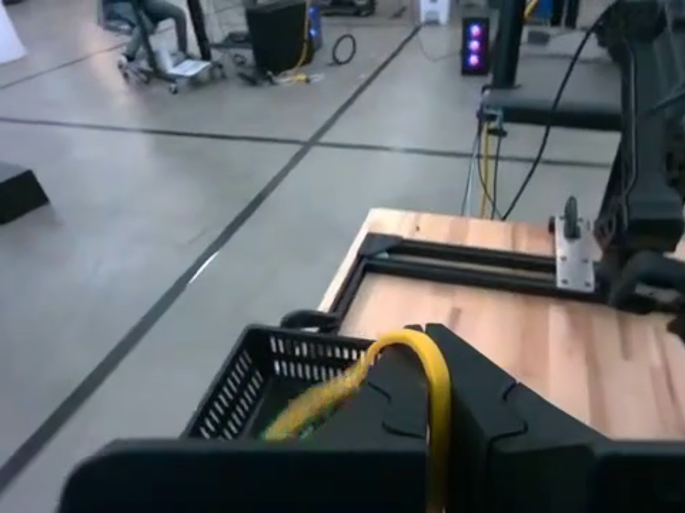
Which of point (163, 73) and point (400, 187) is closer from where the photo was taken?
point (400, 187)

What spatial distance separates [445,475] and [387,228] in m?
0.724

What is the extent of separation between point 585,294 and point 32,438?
168.5cm

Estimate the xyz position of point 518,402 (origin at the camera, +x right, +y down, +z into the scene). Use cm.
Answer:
(2.6, 2.2, 6.6)

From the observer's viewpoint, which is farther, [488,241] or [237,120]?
[237,120]

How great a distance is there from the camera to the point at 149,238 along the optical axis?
94.17 inches

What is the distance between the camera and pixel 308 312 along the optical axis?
599mm

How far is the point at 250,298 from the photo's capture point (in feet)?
6.430

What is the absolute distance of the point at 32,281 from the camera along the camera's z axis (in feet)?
7.223

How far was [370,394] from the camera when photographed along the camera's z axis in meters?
0.071

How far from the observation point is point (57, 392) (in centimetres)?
166.8

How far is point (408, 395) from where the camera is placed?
0.228ft

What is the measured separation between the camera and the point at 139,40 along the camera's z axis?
4206 mm

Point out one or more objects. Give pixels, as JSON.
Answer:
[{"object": "yellow rubber band", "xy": [438, 396]}, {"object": "mesh tray", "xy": [259, 378]}]

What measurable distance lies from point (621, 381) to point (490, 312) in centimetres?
18.0

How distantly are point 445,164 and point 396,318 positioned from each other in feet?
7.492

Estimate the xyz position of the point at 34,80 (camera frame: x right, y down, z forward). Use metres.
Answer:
(-2.948, -1.699, 4.711)

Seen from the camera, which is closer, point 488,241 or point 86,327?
point 488,241
